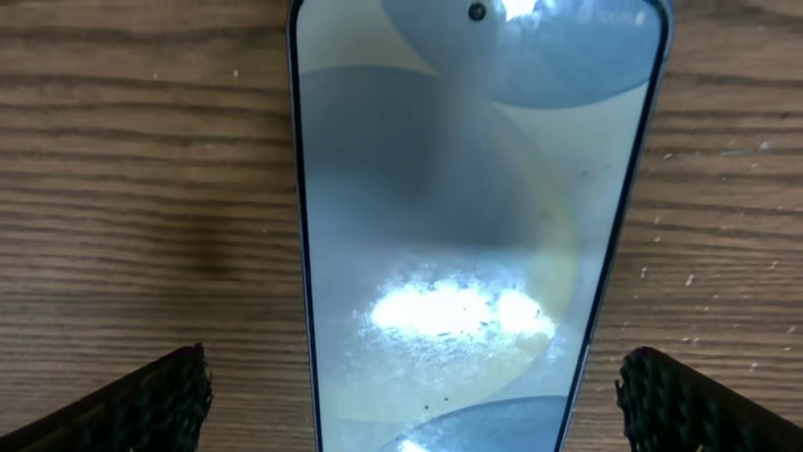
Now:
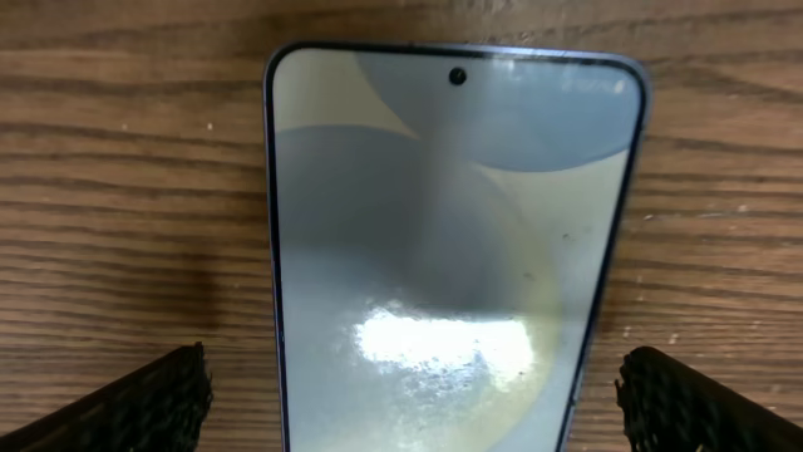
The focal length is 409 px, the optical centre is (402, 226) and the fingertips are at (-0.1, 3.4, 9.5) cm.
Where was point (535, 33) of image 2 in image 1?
out of view
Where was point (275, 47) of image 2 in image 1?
out of view
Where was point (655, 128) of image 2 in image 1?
[676, 64]
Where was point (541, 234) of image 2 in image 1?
[559, 172]
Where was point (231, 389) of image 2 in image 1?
[260, 332]
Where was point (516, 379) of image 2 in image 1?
[534, 318]
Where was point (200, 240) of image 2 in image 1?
[229, 186]
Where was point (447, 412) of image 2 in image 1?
[467, 349]
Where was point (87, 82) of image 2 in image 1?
[118, 31]
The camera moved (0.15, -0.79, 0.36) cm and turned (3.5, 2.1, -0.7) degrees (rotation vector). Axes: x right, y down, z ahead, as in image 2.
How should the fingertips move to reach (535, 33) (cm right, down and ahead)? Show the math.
Match in image 1: out of view, so can't triangulate
Estimated depth ≈ 8.3 cm
Right of the camera = (x − centre x) × depth / focal length = (535 − 402) × 8.3 / 409 = 2.7 cm
Down from the camera = (y − centre y) × depth / focal length = (33 − 226) × 8.3 / 409 = -3.9 cm
Offset = (right, down, depth) − fingertips = (2.7, -3.9, 8.3) − (-0.1, 3.4, 9.5) = (2.8, -7.3, -1.2) cm
Would closing now pinch that exact spot? no
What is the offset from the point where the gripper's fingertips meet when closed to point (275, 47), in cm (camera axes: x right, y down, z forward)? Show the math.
Match in image 1: out of view, so can't triangulate
Estimated depth ≈ 8.5 cm
Right of the camera = (x − centre x) × depth / focal length = (275 − 402) × 8.5 / 409 = -2.6 cm
Down from the camera = (y − centre y) × depth / focal length = (47 − 226) × 8.5 / 409 = -3.7 cm
Offset = (right, down, depth) − fingertips = (-2.6, -3.7, 8.5) − (-0.1, 3.4, 9.5) = (-2.5, -7.1, -1.0) cm
Would closing now pinch that exact spot? no
